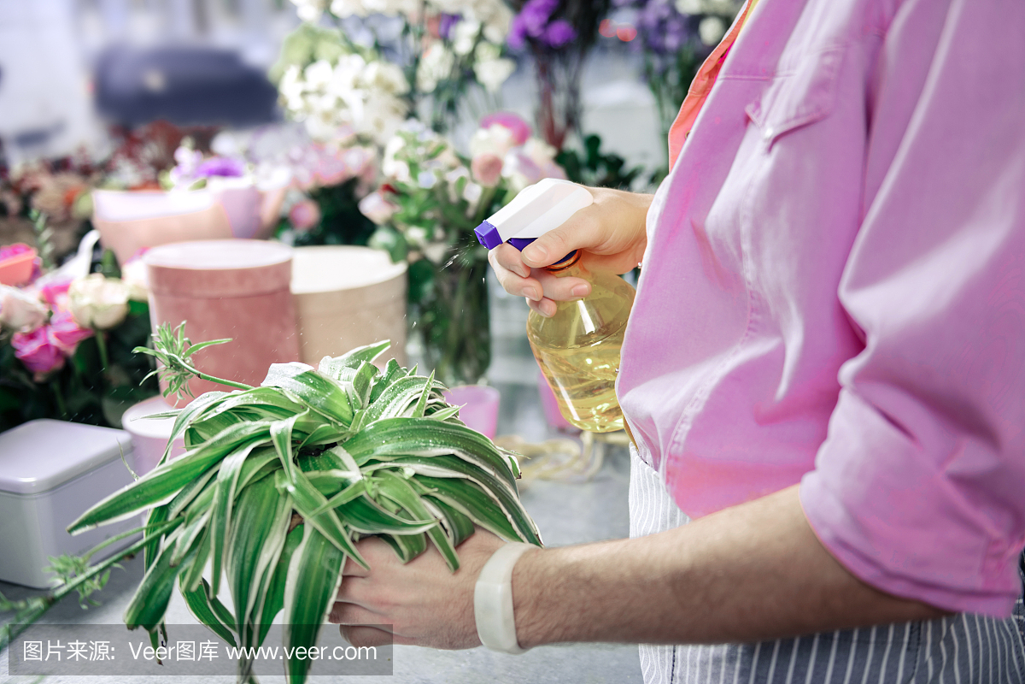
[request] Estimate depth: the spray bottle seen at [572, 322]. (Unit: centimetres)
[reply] 77.9 cm
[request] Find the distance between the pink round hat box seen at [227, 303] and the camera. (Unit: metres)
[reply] 0.902 m
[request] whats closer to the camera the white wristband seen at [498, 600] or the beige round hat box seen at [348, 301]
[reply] The white wristband
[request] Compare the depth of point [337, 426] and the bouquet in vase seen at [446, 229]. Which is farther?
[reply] The bouquet in vase seen at [446, 229]
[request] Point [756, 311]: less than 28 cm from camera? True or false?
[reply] False
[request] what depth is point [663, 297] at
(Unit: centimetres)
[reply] 59.6 cm
